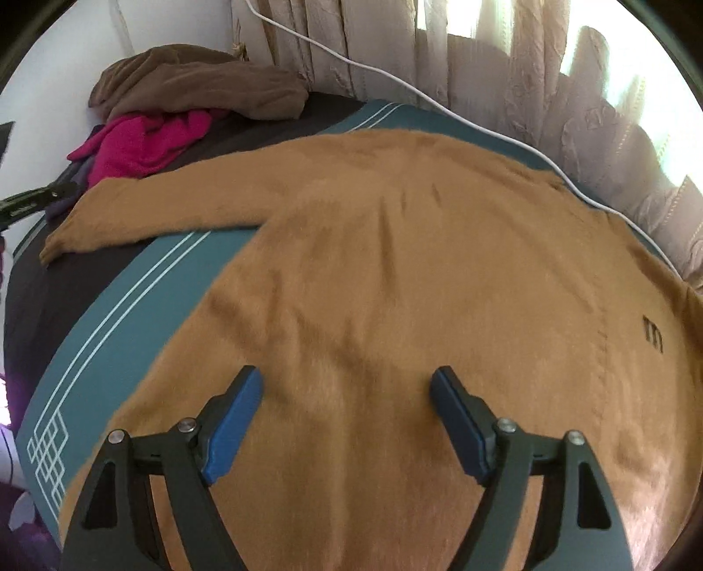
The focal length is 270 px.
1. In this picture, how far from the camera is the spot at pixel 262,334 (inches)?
Maybe 5.0 inches.
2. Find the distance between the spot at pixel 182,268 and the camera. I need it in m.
Close to 0.157 meters.
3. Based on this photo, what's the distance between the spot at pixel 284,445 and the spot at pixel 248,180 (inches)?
Estimated: 7.7 inches.
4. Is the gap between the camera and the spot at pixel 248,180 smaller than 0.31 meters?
Yes
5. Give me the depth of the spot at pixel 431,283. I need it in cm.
Maybe 14.7 centimeters.
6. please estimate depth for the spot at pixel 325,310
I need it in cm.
13.5 centimeters from the camera.
